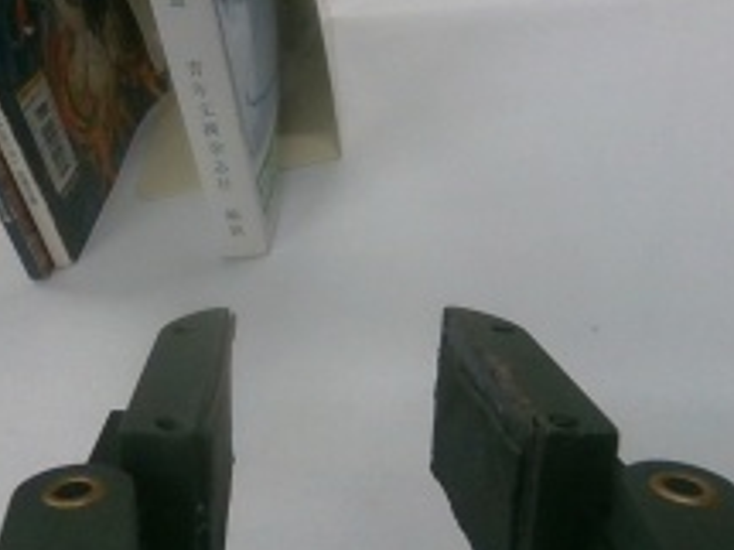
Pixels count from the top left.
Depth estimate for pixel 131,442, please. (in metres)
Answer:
Around 0.069 m.
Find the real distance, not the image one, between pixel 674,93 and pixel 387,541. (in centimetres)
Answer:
Somewhere around 19.7 cm.
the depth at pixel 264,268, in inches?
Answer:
I'd estimate 9.7 in.
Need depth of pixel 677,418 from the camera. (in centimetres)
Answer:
18.1 cm or so.
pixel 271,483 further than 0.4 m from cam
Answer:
no
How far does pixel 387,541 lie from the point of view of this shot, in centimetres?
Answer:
The depth is 16.7 cm.
